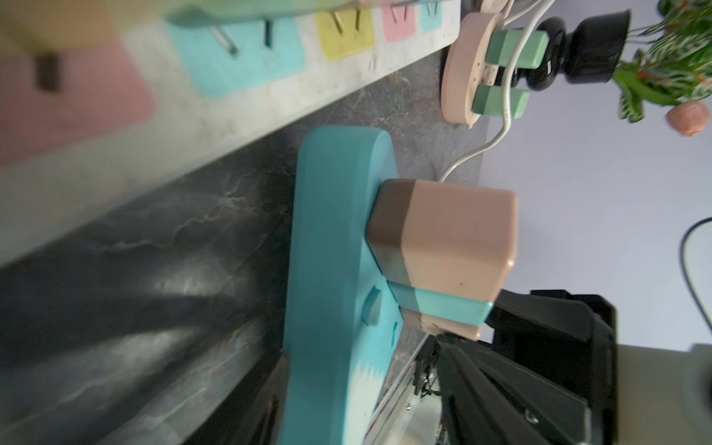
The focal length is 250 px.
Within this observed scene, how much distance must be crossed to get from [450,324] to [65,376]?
144 millimetres

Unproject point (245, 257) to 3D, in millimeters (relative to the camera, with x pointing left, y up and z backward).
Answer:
(46, -14, -101)

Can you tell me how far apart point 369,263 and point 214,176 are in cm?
6.2

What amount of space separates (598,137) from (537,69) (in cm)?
28.2

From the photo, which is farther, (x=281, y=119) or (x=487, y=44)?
(x=487, y=44)

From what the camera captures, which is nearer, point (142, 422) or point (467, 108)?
point (142, 422)

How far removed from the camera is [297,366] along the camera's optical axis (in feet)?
0.31

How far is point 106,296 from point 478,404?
103mm

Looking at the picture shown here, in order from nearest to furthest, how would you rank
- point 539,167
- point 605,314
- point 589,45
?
point 605,314, point 589,45, point 539,167

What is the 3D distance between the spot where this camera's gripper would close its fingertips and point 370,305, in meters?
0.02

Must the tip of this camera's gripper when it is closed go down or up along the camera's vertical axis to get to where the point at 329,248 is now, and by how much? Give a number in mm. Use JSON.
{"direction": "up", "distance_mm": 41}

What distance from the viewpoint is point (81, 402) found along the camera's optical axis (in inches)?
2.63

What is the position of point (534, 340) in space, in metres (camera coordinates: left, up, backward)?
(-0.117, -0.076, -0.167)

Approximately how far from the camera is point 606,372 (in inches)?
5.50

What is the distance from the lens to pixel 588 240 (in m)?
0.60

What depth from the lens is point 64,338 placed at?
2.44 inches

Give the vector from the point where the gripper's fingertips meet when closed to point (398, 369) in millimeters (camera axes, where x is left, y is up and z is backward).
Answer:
(-49, -126, -219)

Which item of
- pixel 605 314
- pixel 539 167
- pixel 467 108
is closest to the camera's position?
pixel 605 314

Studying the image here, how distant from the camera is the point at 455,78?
244 millimetres

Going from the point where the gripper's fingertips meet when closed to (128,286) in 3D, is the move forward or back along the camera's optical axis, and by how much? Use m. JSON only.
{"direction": "back", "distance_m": 0.024}

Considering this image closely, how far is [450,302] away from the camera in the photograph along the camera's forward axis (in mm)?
109

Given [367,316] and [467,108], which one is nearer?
[367,316]

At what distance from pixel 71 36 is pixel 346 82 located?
0.07m

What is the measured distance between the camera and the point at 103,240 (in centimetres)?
6.5

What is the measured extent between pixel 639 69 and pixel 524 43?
0.31m

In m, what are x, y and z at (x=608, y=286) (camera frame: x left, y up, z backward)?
(-0.610, -0.154, -0.610)

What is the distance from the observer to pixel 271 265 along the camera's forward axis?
0.371 ft
